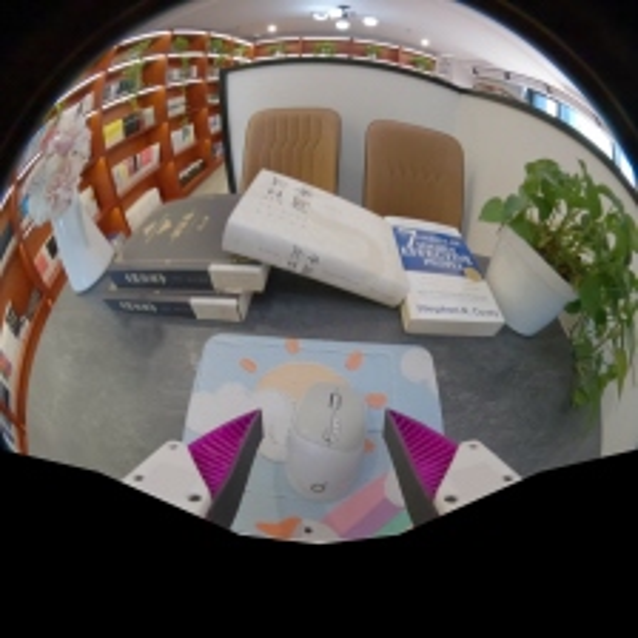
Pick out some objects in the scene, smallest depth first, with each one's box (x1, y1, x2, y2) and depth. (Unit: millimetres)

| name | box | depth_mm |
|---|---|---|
| white computer mouse | [285, 385, 367, 501] | 174 |
| colorful mouse pad | [182, 333, 441, 541] | 238 |
| thick white book | [222, 171, 407, 308] | 244 |
| dark gray book | [103, 285, 251, 322] | 260 |
| dark gray book | [108, 194, 271, 293] | 266 |
| thick white book | [385, 216, 504, 336] | 278 |
| brown chair | [365, 120, 464, 231] | 722 |
| brown chair | [242, 108, 342, 194] | 870 |

